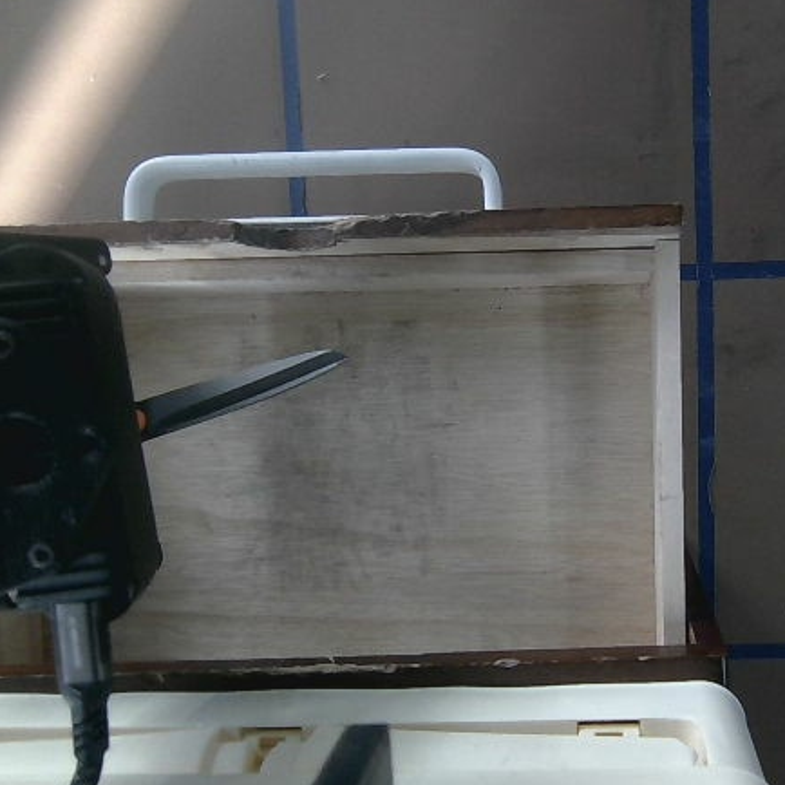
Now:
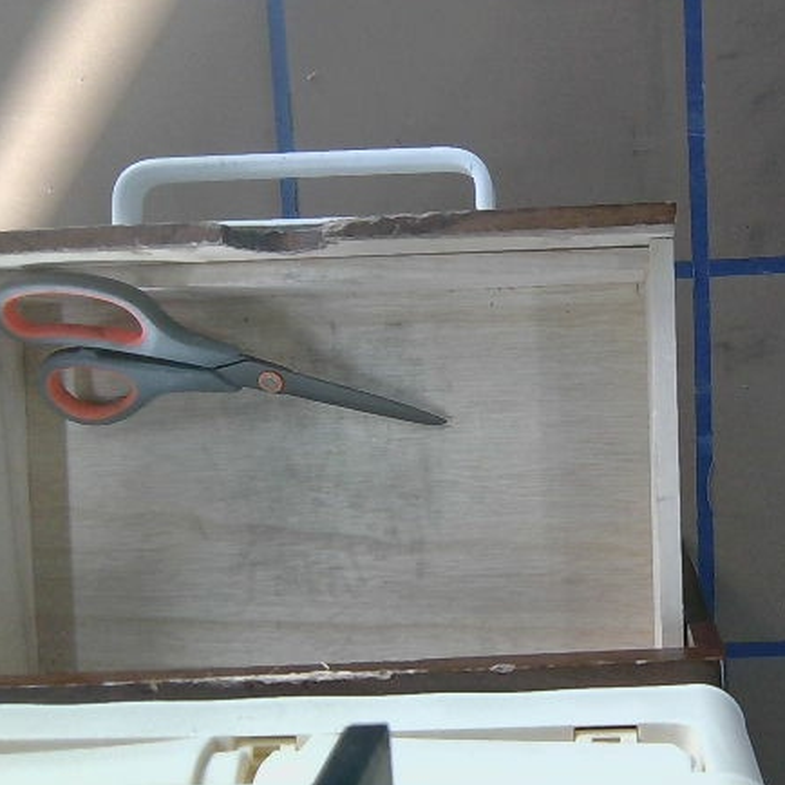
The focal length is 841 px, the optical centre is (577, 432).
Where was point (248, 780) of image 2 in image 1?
[255, 769]
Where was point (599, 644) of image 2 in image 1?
[601, 642]
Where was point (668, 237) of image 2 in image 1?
[674, 239]
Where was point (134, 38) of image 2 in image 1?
[146, 38]
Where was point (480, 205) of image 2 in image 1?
[488, 205]
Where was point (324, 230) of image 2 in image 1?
[335, 228]
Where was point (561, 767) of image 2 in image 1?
[564, 760]
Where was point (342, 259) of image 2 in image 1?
[351, 257]
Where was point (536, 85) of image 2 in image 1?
[543, 89]
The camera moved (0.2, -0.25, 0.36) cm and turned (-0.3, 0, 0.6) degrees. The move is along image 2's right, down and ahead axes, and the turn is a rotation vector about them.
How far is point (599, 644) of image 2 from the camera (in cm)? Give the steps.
Same point in image 1: (601, 642)
Lens distortion: small
Without the rotation = (601, 642) rotated by (0.3, 0, -0.6) degrees = (603, 637)
Parallax in y = 637 − 644 = -7 px, too small to triangulate
Estimated depth ≈ 40.0 cm
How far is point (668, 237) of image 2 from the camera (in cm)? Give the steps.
Same point in image 1: (674, 239)
Lens distortion: small
Without the rotation = (674, 239) rotated by (0.3, 0, -0.6) degrees = (672, 233)
Parallax in x = 672 − 668 = 4 px, too small to triangulate
Estimated depth ≈ 34.6 cm
